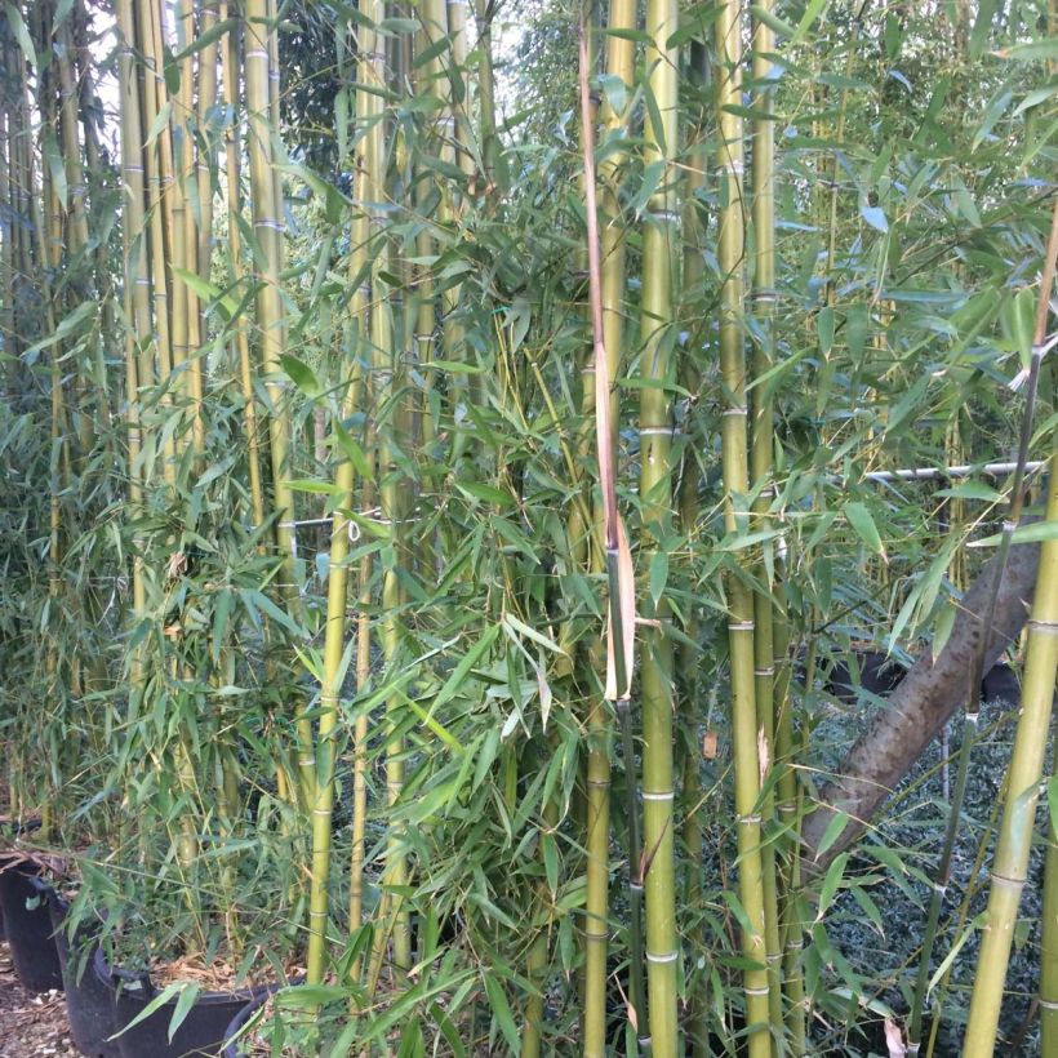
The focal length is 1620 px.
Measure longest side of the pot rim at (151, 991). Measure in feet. 1.6 feet
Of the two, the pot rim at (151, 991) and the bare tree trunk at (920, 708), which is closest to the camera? the bare tree trunk
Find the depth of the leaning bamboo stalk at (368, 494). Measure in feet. 10.8 feet
